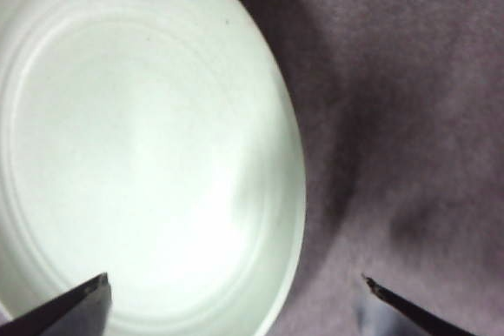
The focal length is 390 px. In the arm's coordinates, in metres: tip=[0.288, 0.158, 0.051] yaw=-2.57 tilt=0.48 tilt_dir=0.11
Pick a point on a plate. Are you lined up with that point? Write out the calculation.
Plate: at (126, 144)
Going straight down, the gripper lands at: (265, 259)
Offset right in the picture ≈ -0.073 m
Offset up in the picture ≈ 0.046 m
Picture right, in the arm's axes = (cos(yaw), sin(yaw)) = (cos(-2.57), sin(-2.57)) = (-0.841, -0.541)
Picture up, in the arm's axes = (-sin(yaw), cos(yaw)) = (0.541, -0.841)
Move = offset right × picture right + offset up × picture up = -0.073 × (-0.841, -0.541) + 0.046 × (0.541, -0.841) = (0.086, 0.001) m
New position = tip + move = (0.288, 0.158) + (0.086, 0.001) = (0.374, 0.159) m
Distance to move = √(0.086² + 0.001²) = 0.086 m
Lined up (within 0.02 m)? 0.086 ≥ 0.02, so no
